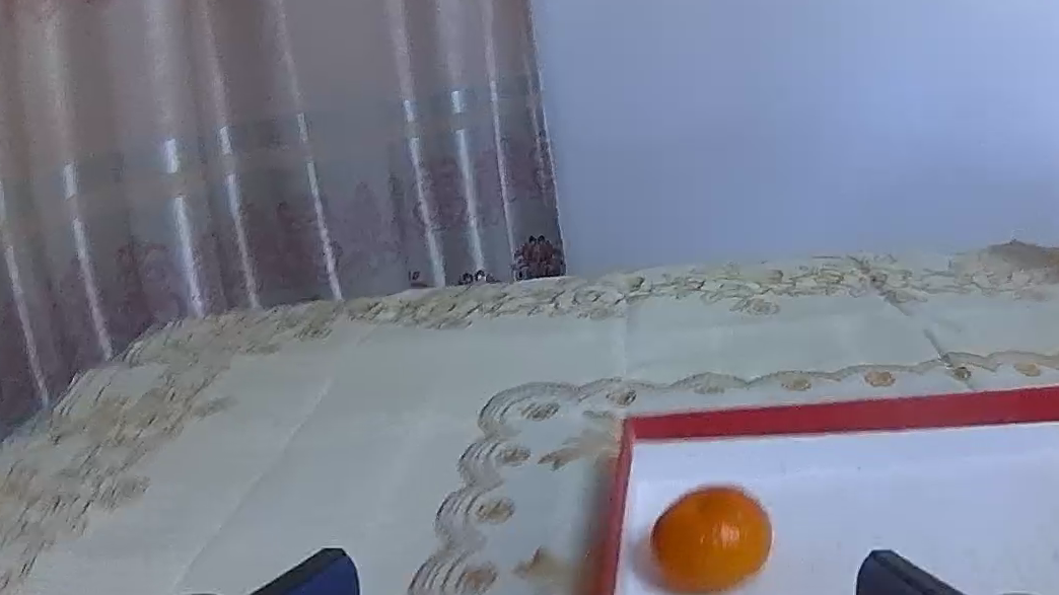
The small orange near [711, 536] is approximately 4 cm in width.
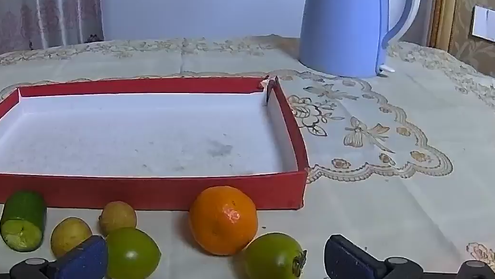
The tangerine near [221, 216] is approximately 4 cm in width.
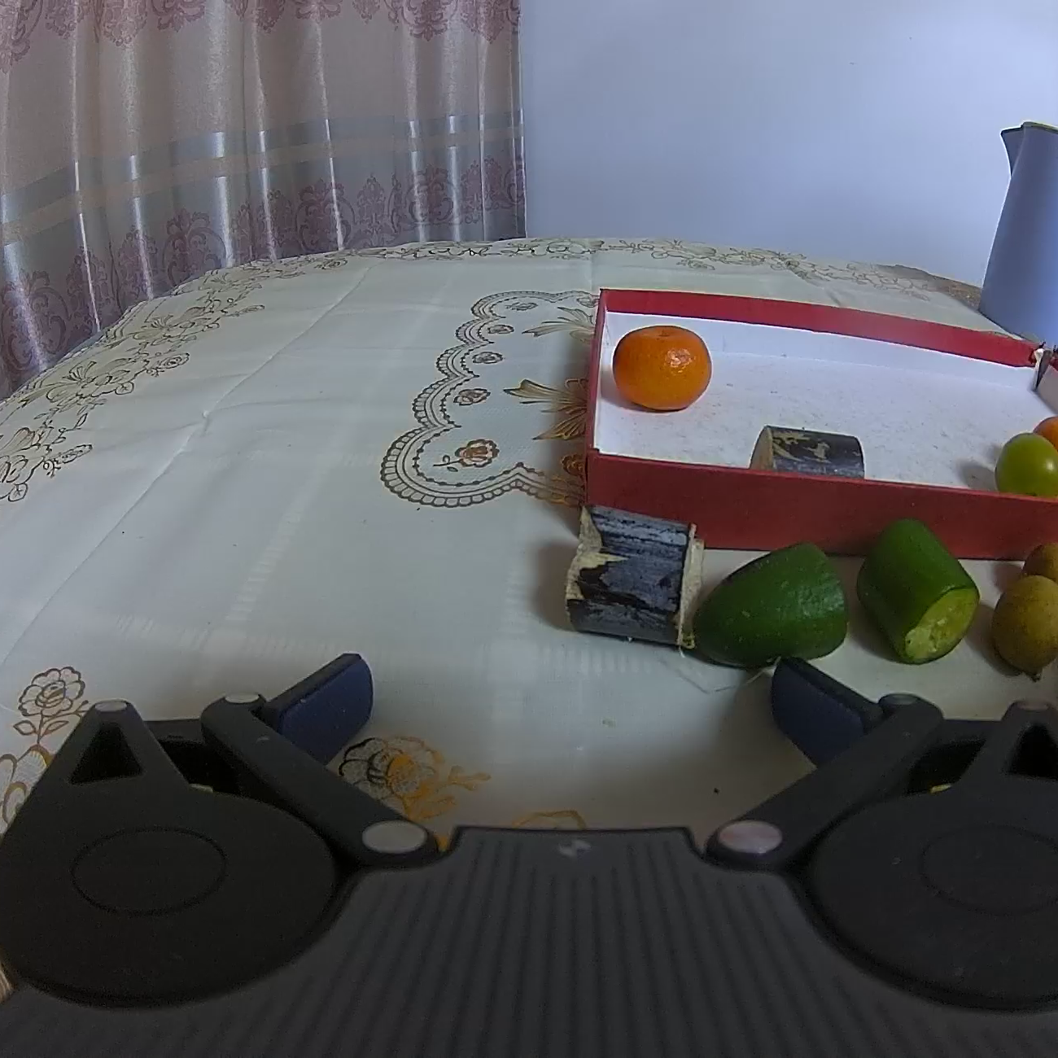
The orange near [660, 365] is approximately 4 cm in width.
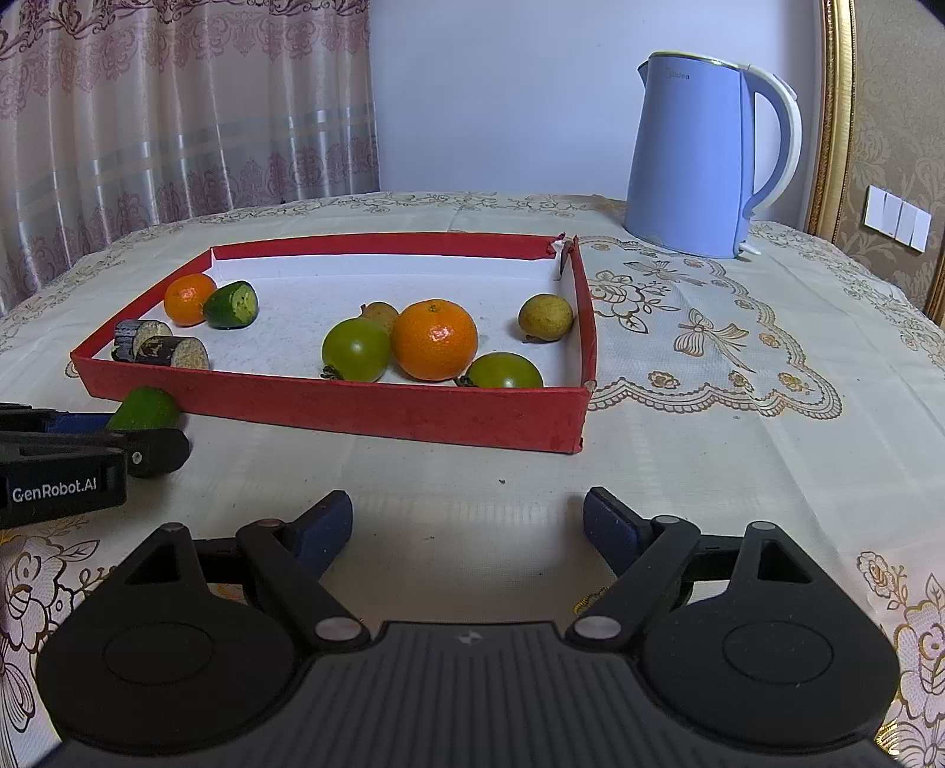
The yellowish fruit near [546, 315] is approximately 3 cm in width.
